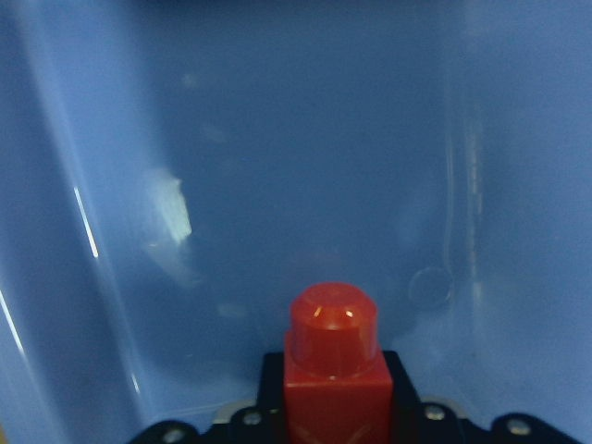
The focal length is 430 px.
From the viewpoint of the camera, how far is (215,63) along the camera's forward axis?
0.417 ft

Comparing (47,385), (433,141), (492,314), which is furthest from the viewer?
(492,314)

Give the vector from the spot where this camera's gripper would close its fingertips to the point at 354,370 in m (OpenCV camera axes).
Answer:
(0.004, -0.015, -0.037)

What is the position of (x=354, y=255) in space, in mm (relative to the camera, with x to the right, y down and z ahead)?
(20, 11, 150)

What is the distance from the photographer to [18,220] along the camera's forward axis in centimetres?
11.3

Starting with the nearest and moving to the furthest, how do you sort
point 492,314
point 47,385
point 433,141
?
point 47,385
point 433,141
point 492,314

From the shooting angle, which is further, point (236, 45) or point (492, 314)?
point (492, 314)

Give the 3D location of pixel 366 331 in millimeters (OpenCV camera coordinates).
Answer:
(20, 31, 124)

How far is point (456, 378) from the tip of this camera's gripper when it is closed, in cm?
5.7

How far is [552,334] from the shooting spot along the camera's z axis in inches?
7.08

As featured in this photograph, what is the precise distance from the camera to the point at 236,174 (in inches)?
5.36

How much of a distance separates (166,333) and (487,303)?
12.3cm

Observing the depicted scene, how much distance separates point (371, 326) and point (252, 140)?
67 millimetres

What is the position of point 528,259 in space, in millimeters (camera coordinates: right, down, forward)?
(90, 14, 167)

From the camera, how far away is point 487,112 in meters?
0.148

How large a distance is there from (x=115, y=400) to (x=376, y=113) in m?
0.127

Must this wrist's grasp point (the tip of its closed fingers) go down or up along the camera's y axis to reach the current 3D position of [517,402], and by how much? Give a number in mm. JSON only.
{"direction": "down", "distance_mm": 21}

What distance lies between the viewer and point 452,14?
0.141 m

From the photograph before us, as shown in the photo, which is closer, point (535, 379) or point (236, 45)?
point (236, 45)

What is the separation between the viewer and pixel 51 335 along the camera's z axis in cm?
12.0

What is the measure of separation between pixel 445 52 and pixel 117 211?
118 millimetres

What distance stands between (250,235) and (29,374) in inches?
2.85

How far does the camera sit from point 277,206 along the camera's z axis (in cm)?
14.1

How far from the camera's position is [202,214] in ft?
0.452

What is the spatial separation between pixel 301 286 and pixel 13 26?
0.382 ft

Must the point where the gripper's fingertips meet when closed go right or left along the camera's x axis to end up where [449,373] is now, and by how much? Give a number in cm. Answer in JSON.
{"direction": "right", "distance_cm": 4.9}

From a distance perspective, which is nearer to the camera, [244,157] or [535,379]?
[244,157]
